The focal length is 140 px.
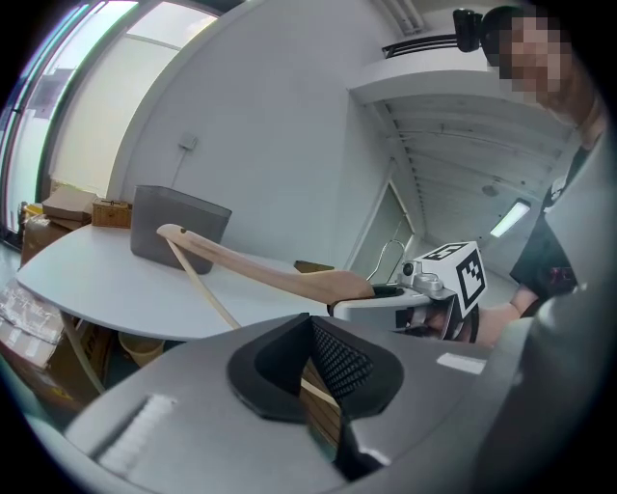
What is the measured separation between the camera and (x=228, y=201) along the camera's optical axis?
0.856 m

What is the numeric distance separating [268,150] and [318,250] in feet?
3.427

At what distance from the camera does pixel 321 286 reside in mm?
155

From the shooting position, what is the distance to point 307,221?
1.304 meters

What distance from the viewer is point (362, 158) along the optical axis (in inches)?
56.68

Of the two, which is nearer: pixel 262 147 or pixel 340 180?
pixel 262 147

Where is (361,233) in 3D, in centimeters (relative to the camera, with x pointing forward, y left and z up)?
(192.8, -71.2, 16.9)

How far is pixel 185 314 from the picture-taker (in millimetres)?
302

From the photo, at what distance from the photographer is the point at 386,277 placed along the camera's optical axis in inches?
152.60

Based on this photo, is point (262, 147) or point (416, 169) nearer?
point (262, 147)

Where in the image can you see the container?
(154,214)

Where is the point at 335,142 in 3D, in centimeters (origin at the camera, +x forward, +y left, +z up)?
(115.4, -24.4, 94.0)

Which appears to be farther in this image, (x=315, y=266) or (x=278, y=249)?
(x=315, y=266)

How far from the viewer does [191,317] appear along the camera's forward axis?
0.304 metres

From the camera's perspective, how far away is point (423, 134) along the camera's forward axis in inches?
50.66

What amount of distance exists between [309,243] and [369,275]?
7.484 ft

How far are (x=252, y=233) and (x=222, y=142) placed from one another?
0.647 metres

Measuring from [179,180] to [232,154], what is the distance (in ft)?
1.161
